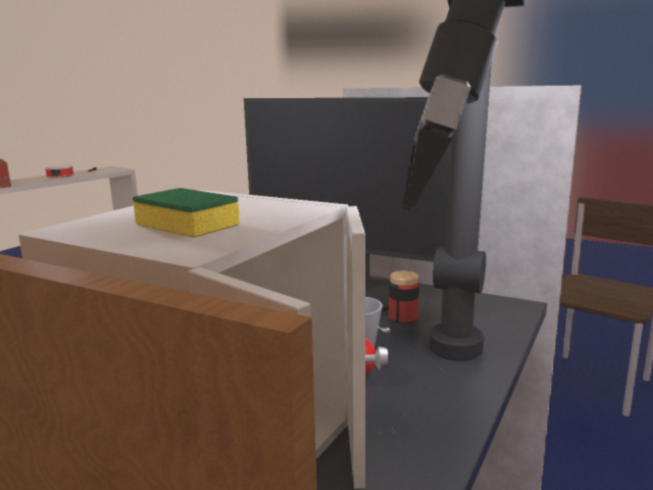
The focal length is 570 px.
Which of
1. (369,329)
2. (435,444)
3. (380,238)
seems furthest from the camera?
(380,238)

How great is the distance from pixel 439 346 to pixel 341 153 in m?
0.483

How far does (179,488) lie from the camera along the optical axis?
0.324 m

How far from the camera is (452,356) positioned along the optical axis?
1.003 meters

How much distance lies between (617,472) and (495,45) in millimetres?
2041

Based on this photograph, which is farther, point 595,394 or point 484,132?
point 595,394

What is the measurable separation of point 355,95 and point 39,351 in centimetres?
126.3

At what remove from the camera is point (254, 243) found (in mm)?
575

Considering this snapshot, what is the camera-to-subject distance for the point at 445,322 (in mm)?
1019

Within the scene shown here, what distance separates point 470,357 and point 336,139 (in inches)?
21.65

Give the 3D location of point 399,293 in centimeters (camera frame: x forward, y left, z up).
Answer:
(114.3, -14.7, -9.8)

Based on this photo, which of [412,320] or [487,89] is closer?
[487,89]

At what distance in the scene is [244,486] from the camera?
11.69 inches

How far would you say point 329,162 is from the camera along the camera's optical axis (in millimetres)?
1274

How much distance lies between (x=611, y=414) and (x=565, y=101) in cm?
174.4

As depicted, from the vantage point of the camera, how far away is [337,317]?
778mm

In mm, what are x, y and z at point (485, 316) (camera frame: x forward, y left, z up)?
(1188, -332, -150)

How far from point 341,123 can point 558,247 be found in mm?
599

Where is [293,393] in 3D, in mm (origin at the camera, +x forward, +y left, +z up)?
(265, 15, -69)

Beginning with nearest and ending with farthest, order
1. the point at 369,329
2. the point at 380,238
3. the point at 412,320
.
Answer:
the point at 369,329
the point at 412,320
the point at 380,238

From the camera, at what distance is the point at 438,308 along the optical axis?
1235 millimetres

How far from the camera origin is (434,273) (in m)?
0.987
